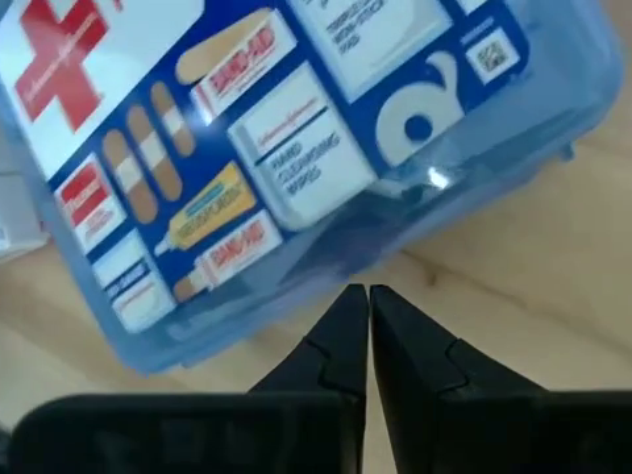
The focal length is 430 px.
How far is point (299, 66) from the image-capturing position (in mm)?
95

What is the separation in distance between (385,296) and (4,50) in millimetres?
140

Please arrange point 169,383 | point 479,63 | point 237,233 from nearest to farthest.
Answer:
point 479,63 → point 237,233 → point 169,383

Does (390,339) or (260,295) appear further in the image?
(260,295)

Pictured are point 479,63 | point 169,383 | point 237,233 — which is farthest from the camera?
point 169,383

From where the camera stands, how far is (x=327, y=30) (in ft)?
0.300

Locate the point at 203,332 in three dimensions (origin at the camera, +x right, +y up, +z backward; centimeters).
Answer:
(-3.1, -2.7, -12.0)

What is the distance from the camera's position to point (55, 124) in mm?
132

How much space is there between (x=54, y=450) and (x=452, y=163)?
79 mm

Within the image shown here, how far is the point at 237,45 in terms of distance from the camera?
0.101 metres

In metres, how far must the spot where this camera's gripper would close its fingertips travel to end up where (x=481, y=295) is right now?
0.038

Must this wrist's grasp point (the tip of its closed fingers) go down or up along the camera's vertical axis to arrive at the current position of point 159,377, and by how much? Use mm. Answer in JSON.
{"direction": "down", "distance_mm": 44}

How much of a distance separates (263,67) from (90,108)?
0.194 feet

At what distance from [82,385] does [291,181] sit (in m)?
0.188

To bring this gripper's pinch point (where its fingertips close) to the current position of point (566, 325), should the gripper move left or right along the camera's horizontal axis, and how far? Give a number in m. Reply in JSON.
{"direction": "right", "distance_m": 0.055}

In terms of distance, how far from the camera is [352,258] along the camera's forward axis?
104 millimetres

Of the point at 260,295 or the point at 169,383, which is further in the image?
the point at 169,383

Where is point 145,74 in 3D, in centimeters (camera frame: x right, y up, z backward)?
(-4.5, 4.3, -11.5)

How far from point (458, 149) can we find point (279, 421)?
0.068 meters

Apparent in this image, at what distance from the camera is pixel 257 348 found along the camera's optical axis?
0.167 metres

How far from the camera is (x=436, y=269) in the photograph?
131mm

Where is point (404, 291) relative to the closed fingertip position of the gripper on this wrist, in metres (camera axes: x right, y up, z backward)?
(0.013, 0.001, -0.028)

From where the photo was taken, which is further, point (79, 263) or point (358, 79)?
point (79, 263)

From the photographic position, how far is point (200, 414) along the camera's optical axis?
0.035m

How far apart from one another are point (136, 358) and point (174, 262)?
3.8cm

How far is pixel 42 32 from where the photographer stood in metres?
0.130

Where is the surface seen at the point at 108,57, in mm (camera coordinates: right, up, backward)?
(-57, 49, -120)
